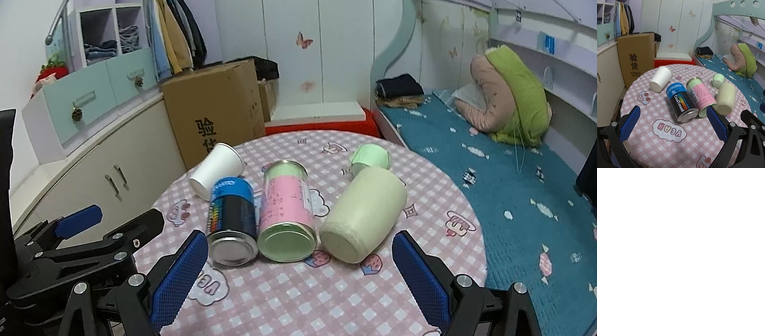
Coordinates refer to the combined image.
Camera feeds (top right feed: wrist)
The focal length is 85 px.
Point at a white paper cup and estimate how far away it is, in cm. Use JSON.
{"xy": [661, 78], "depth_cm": 30.8}
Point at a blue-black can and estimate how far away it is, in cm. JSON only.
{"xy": [681, 102], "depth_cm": 21.4}
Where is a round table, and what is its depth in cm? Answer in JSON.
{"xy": [668, 148], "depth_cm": 16.3}
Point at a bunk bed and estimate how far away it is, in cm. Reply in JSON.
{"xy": [735, 73], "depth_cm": 118.8}
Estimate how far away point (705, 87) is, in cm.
26.6
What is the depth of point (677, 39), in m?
1.526
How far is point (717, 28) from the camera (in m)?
1.367
